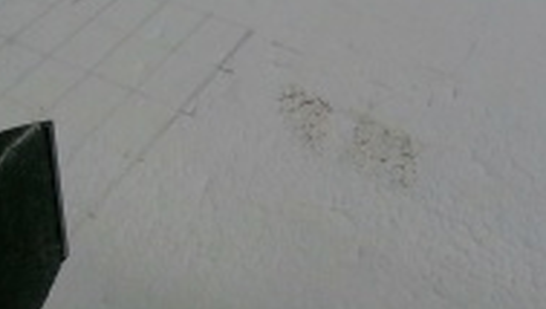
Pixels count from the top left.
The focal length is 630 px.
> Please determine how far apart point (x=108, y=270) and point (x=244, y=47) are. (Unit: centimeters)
9.9cm.
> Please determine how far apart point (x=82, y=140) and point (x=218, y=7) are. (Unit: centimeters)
8.1cm.
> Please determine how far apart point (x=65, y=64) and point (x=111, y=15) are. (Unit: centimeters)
3.1cm.
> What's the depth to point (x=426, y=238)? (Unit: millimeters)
177mm.
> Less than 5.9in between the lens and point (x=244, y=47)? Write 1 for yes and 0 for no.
0
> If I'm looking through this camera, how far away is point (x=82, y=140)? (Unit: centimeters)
20.1cm.
